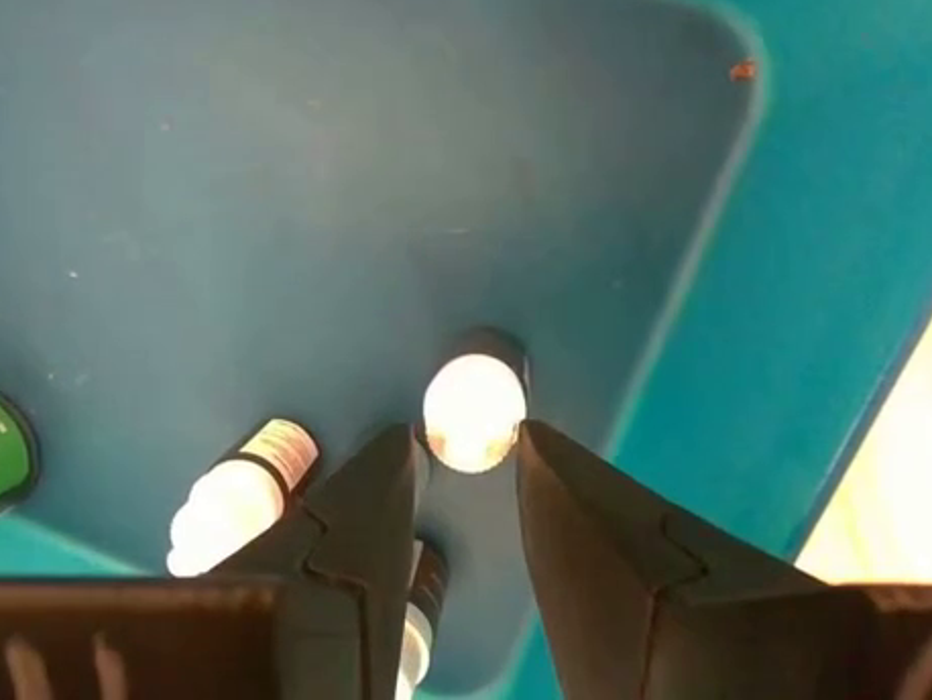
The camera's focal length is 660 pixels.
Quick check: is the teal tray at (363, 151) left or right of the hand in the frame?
left
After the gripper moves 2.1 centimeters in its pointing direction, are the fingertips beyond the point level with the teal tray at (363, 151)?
no
